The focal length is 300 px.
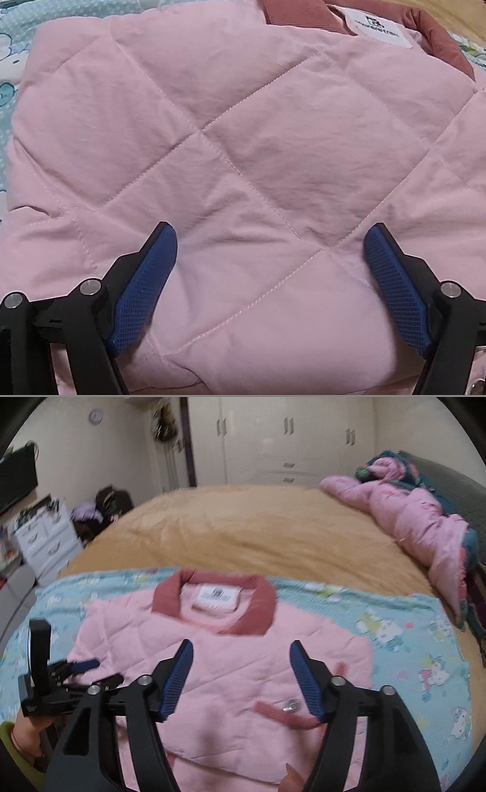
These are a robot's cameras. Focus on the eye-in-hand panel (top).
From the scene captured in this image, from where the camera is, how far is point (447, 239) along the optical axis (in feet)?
0.302

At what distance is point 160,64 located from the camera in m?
0.117

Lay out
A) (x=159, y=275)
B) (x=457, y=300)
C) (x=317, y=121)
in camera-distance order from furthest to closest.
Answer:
1. (x=317, y=121)
2. (x=159, y=275)
3. (x=457, y=300)

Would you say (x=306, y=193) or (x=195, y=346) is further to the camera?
(x=306, y=193)

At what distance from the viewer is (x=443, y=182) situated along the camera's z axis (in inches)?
4.12

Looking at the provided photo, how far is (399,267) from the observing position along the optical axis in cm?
8.3

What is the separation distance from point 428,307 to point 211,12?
213mm

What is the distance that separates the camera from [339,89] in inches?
4.68

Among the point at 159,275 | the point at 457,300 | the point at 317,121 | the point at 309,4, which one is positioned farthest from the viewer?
the point at 309,4

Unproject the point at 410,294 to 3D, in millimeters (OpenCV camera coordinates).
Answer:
(49, 32, 76)

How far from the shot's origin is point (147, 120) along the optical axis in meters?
0.109

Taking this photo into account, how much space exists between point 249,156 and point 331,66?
6.3 centimetres

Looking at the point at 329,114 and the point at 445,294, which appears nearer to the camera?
the point at 445,294

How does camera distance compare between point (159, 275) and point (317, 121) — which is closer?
point (159, 275)

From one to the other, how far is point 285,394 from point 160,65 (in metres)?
0.136

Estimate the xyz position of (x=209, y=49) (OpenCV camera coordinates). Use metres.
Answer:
(-0.017, -0.068, 0.125)

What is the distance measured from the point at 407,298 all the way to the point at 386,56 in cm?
12.7

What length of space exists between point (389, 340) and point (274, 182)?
0.069 metres

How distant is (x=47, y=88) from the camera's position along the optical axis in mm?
107

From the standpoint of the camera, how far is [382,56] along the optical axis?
135 mm

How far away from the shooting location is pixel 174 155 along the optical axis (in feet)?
0.347

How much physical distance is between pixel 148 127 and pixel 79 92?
3.9 cm

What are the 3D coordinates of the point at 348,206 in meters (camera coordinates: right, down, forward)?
(0.037, 0.004, 0.099)
